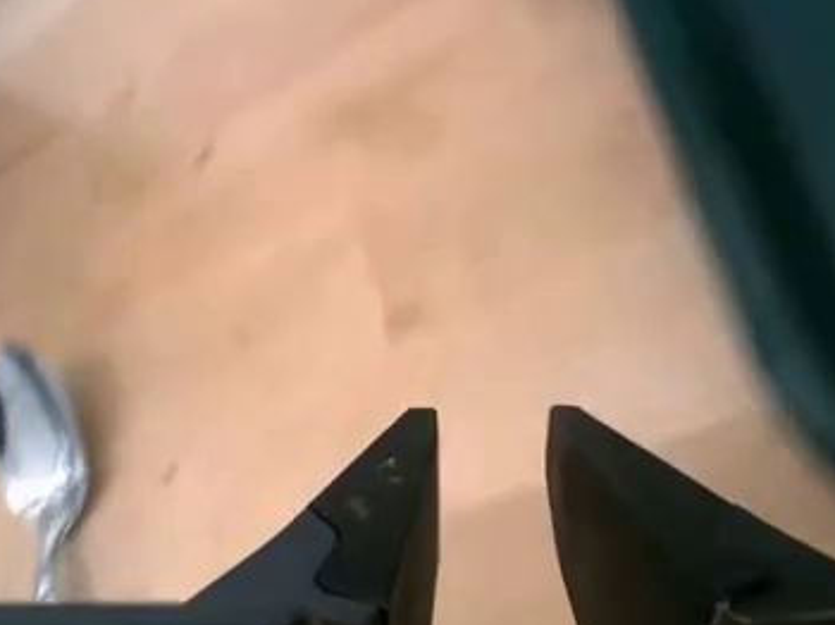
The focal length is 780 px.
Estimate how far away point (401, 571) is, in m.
0.068
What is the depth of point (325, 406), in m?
0.189
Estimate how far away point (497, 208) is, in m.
0.182
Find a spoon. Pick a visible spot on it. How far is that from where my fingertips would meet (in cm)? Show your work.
Where the fingertips would meet: at (486, 449), depth ≈ 11.0 cm
Spoon: at (39, 461), depth ≈ 22.1 cm
Forward = object depth - fingertip depth = 22.1 - 11.0 = 11.1 cm
Right of the fingertips ≈ -11.8 cm
Down from the fingertips ≈ 2.3 cm
Distance = sqrt(forward^2 + right^2 + down^2) = sqrt(11.1^2 + (-11.8)^2 + 2.3^2) = 16.4 cm
